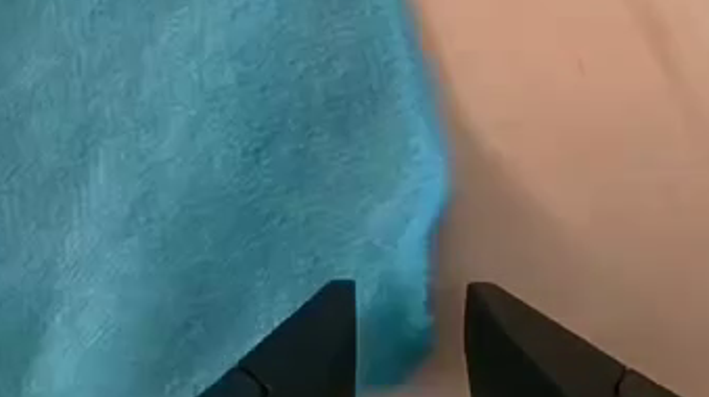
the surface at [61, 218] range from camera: 12 cm
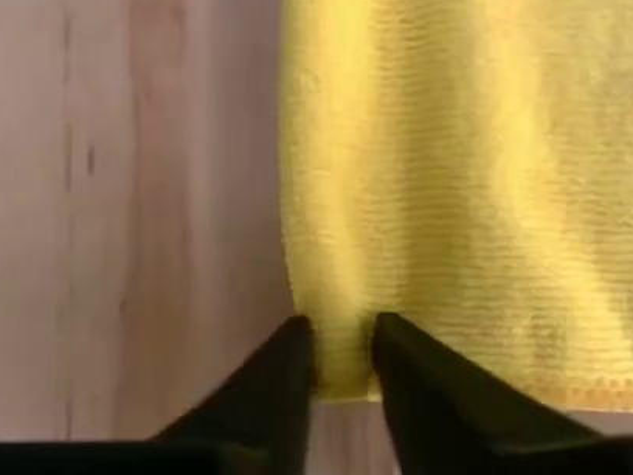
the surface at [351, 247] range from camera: 10 cm
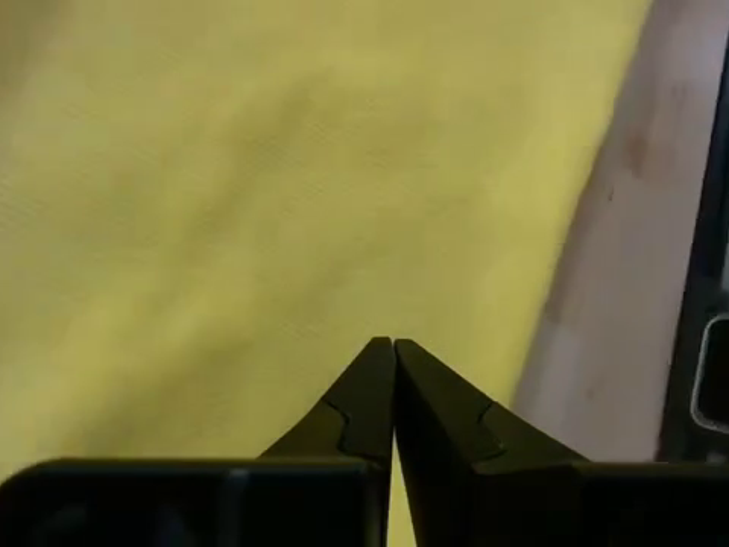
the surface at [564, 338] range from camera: 18 cm
